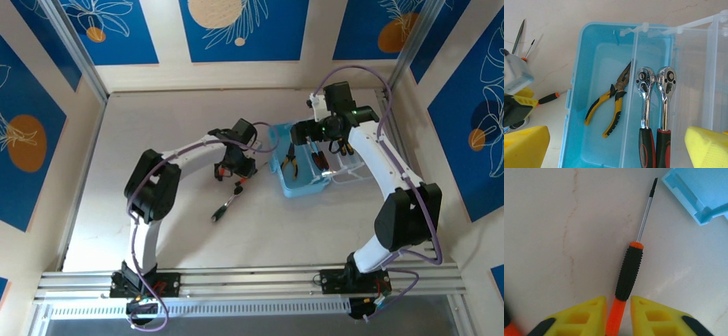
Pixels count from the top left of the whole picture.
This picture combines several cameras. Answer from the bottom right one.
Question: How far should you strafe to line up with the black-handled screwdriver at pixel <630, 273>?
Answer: 0.009 m right.

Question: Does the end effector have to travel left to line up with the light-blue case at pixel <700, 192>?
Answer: No.

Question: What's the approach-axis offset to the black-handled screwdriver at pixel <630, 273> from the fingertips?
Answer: 0.018 m.

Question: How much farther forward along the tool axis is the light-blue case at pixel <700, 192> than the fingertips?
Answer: 0.033 m.

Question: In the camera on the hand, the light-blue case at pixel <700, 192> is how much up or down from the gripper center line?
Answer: 0.068 m up.

